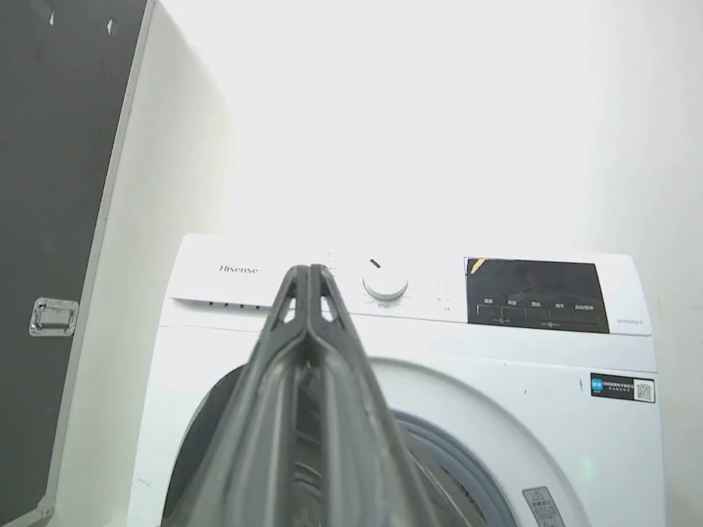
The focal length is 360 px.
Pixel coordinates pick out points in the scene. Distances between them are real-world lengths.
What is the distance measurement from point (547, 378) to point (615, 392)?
0.227 feet

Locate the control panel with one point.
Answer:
(536, 296)

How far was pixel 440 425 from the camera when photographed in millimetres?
420

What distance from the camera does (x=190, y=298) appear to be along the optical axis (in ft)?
1.445

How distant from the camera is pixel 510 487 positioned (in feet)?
1.347

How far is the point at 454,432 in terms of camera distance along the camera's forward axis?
42.0 centimetres

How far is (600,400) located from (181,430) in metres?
0.474

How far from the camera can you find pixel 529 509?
15.96 inches

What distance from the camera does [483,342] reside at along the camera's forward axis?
1.338ft

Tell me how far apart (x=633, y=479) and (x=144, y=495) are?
21.41 inches

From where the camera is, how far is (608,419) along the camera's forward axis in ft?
1.306

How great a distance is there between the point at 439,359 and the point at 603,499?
22.0 cm

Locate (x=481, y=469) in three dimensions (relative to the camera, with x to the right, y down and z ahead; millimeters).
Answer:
(145, 233, 414)

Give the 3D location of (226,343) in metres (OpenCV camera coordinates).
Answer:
(-0.156, 0.101, 0.430)

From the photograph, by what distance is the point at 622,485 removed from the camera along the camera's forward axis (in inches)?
15.24
